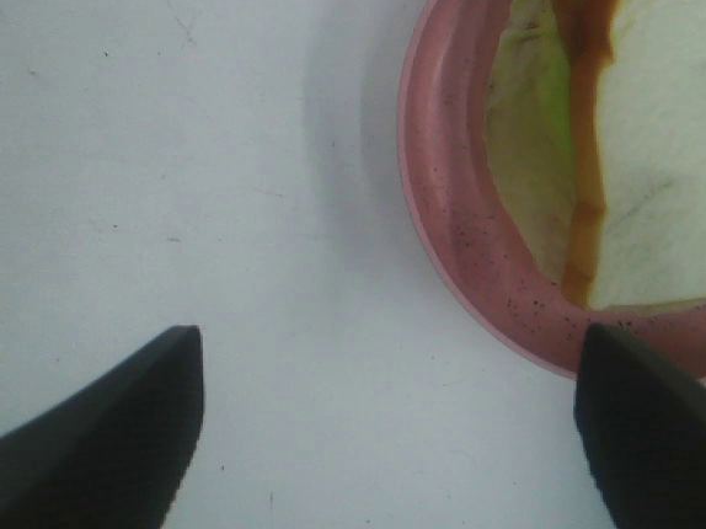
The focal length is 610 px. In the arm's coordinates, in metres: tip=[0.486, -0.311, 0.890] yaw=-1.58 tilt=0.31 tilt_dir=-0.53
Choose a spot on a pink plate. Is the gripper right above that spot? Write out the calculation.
Pink plate: pixel (476, 249)
Where the gripper would land: (333, 250)
Error right in the image ≈ 0.061 m
Error up in the image ≈ 0.001 m
Image right, in the arm's axes = (cos(yaw), sin(yaw)) = (cos(-1.58), sin(-1.58)) = (-0.009, -1.000)
Image up, in the arm's axes = (-sin(yaw), cos(yaw)) = (1.000, -0.009)
Move = error right × image right + error up × image up = 0.061 × (-0.009, -1.000) + 0.001 × (1.000, -0.009) = (0.000, -0.061) m
New position = tip + move = (0.486, -0.311) + (0.000, -0.061) = (0.486, -0.372) m
Distance to move = √(0.000² + (-0.061)²) = 0.061 m
Lined up (within 0.02 m)? 0.061 ≥ 0.02, so no
